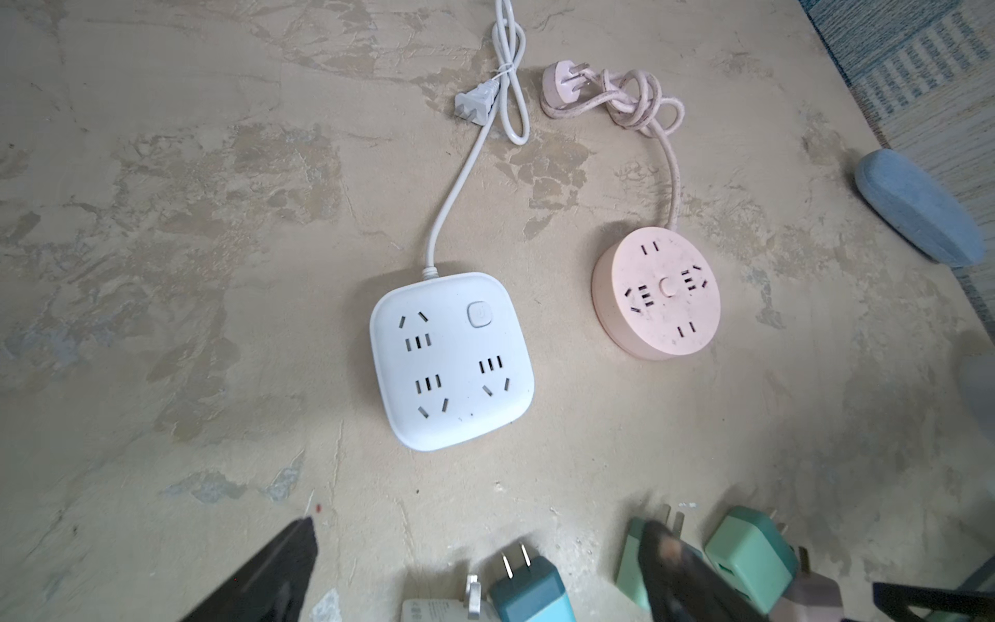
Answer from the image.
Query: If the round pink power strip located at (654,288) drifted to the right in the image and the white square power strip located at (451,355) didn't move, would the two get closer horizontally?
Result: no
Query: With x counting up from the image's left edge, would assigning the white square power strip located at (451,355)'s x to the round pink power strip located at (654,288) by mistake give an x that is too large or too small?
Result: too small
